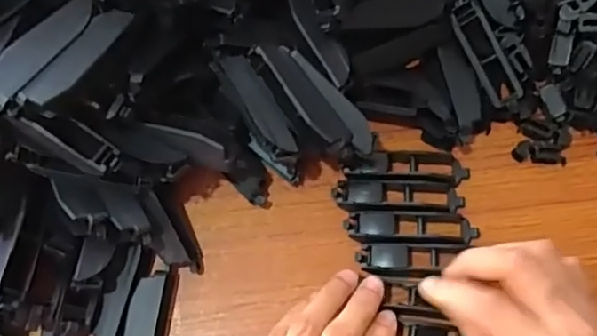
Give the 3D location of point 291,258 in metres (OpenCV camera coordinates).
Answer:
(-0.004, 0.054, 0.352)

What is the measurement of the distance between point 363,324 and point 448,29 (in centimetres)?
18.2

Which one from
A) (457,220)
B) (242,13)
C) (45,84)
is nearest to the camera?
(45,84)

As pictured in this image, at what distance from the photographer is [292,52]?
1.070 ft

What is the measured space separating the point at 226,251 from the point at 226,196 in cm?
3.4

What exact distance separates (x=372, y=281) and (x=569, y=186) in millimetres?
140

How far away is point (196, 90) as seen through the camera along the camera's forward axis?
343 millimetres

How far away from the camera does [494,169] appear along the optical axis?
36.3 cm

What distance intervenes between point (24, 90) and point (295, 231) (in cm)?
16.6

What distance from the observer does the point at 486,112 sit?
36.3cm

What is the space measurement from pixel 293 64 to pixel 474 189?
0.440 feet

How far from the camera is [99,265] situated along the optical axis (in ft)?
1.041

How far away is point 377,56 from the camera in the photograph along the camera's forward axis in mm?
352

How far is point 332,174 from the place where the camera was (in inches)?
14.44

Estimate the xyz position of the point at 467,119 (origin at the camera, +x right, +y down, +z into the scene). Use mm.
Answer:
(98, -28, 343)

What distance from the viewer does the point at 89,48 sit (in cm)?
28.9

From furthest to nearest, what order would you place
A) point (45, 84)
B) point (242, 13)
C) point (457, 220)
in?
1. point (457, 220)
2. point (242, 13)
3. point (45, 84)

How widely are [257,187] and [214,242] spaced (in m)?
0.043

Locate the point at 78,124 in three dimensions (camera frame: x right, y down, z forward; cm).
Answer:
(-11.0, -2.2, 29.7)

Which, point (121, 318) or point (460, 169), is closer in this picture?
point (121, 318)

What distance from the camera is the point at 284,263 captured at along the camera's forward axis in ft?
1.154

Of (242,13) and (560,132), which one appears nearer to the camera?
(242,13)
